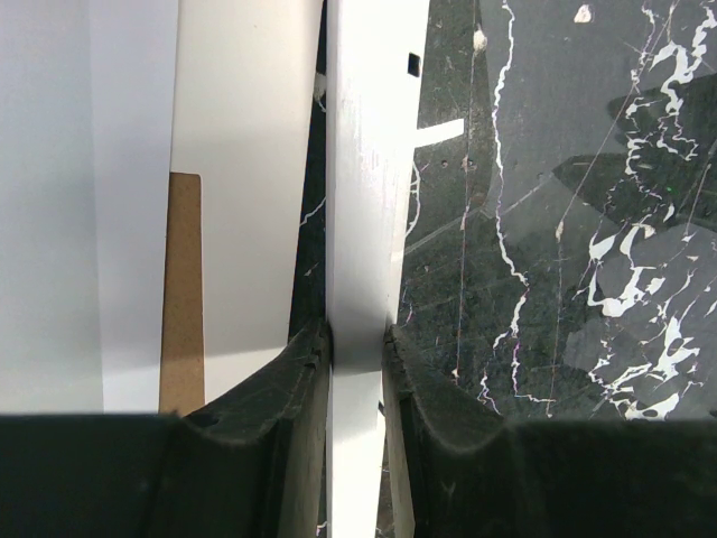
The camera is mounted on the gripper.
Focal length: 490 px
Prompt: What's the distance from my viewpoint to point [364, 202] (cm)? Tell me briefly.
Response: Estimated at 12.2 cm.

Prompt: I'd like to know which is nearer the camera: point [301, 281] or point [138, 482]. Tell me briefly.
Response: Point [138, 482], it seems.

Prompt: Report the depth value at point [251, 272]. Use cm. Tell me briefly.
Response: Approximately 13.3 cm.

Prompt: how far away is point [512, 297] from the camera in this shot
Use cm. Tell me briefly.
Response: 16.3 cm.

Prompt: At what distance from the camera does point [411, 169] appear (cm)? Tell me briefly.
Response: It's about 12.9 cm away.

